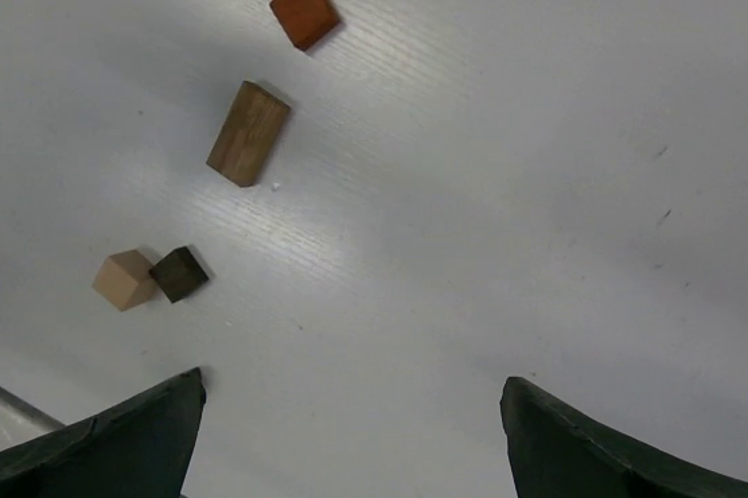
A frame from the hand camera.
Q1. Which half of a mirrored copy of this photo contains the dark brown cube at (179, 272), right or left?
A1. right

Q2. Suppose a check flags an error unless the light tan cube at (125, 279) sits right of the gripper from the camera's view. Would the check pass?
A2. no

